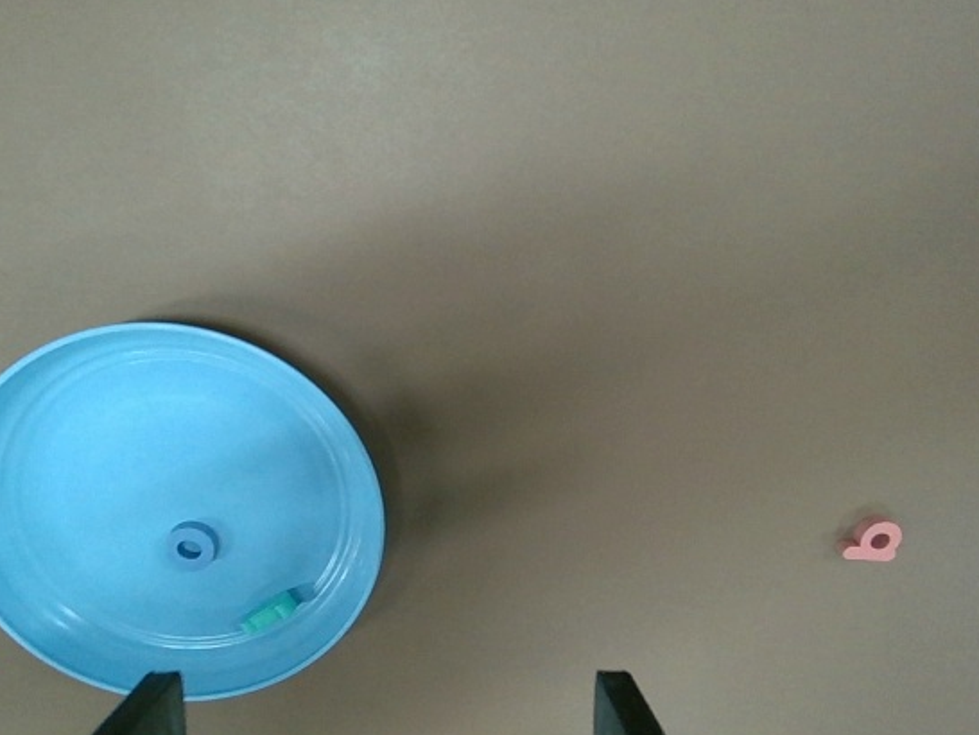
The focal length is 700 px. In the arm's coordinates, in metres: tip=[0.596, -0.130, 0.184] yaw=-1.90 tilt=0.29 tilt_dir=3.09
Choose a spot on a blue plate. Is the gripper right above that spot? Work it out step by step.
Blue plate: at (165, 501)
Going straight down, the gripper lands at: (381, 413)
Gap right in the image: about -0.108 m
Gap up in the image: about -0.038 m
Image right, in the arm's axes = (cos(yaw), sin(yaw)) = (cos(-1.90), sin(-1.90)) = (-0.323, -0.946)
Image up, in the arm's axes = (-sin(yaw), cos(yaw)) = (0.946, -0.323)
Move = gap right * image right + gap up * image up = -0.108 * (-0.323, -0.946) + (-0.038) * (0.946, -0.323) = (-0.001, 0.114) m
Goal = tip + move = (0.596, -0.130) + (-0.001, 0.114) = (0.595, -0.016) m
Distance to move = sqrt((-0.001)^2 + 0.114^2) = 0.114 m
Lined up (within 0.02 m)? 0.114 >= 0.02, so no
